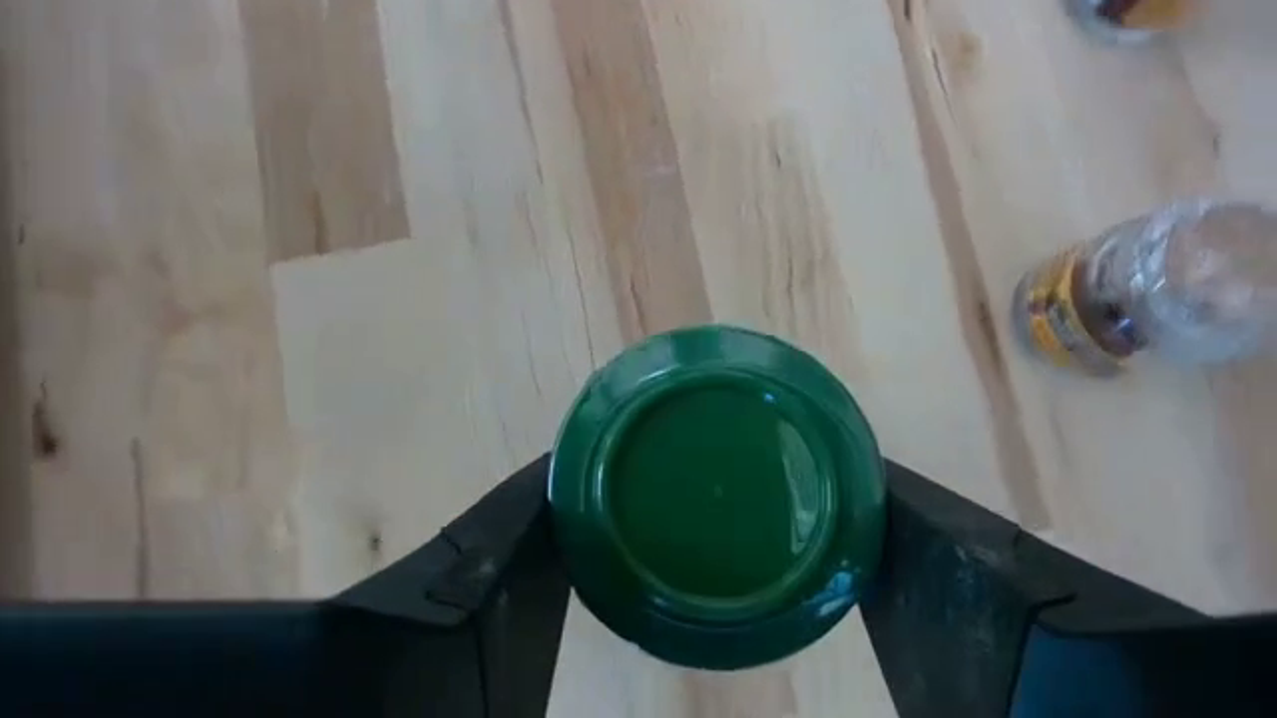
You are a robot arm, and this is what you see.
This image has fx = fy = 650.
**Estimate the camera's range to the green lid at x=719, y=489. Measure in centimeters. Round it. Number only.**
8

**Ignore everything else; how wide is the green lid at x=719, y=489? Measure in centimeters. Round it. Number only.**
4

